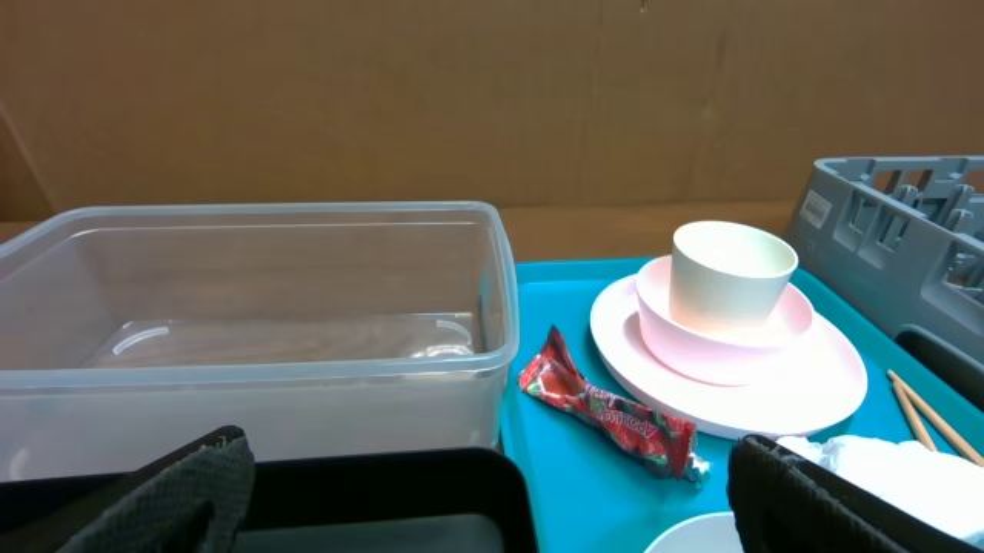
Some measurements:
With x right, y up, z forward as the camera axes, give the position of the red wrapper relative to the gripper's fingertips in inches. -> 3.4, -2.1, 7.0
